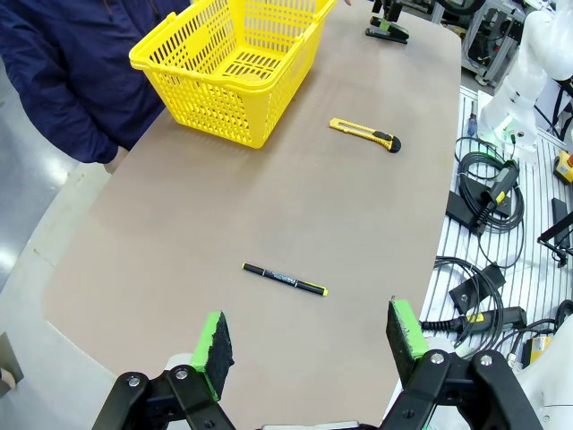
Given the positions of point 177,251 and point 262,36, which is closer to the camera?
point 177,251

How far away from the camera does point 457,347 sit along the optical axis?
21.83 inches

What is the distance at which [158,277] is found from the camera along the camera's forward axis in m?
0.480

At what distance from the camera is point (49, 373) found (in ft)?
3.742

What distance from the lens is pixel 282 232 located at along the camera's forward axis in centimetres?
51.9

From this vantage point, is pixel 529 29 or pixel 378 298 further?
pixel 529 29

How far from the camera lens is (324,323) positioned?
0.457 m

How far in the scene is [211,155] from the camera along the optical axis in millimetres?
580

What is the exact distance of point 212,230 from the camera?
51.7 centimetres

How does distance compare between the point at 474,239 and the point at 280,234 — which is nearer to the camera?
the point at 280,234

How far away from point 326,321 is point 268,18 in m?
0.624

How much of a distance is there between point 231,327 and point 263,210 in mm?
197

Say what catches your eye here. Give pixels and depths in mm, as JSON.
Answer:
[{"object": "table", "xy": [376, 206], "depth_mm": 543}]

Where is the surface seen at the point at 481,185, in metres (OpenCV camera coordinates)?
(0.504, -0.084, 0.728)

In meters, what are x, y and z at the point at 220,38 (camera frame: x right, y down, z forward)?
(-0.143, -0.396, 0.631)

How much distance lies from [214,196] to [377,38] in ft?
2.043

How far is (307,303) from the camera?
0.470m

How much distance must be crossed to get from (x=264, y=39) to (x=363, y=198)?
44.1cm
